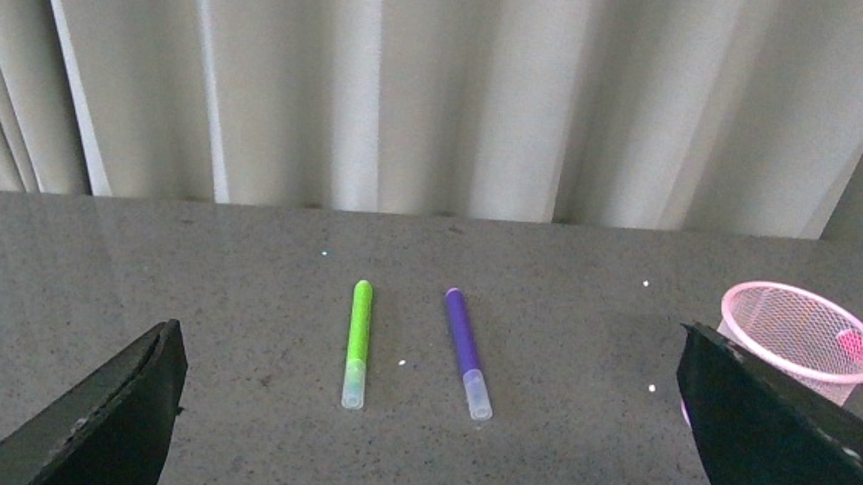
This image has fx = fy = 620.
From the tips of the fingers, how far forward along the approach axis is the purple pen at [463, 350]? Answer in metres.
about 0.289 metres
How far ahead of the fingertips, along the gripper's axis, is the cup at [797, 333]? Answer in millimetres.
about 257 millimetres
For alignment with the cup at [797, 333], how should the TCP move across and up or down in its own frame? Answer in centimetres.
29.7 centimetres right, then 21.9 centimetres down
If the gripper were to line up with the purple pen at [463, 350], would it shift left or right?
right
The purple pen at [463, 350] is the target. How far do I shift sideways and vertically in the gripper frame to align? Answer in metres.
0.065 metres right, then 0.262 metres down
